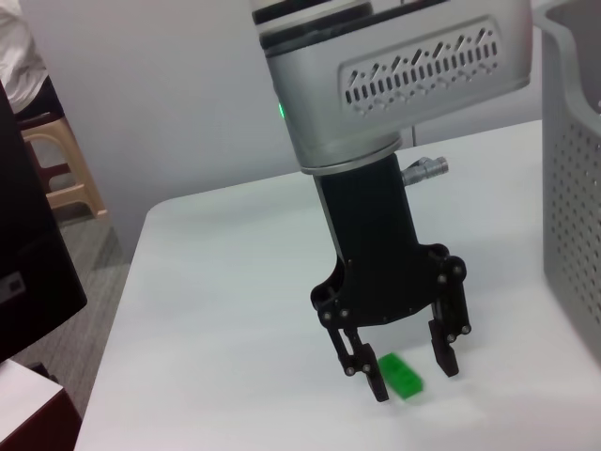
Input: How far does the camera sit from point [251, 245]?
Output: Around 21.5 inches.
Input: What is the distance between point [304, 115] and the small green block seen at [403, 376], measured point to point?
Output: They're about 7.7 inches apart.
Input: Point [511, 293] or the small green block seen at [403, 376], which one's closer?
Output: The small green block seen at [403, 376] is nearer the lens.
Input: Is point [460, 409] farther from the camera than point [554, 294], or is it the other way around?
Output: Point [554, 294] is further away.
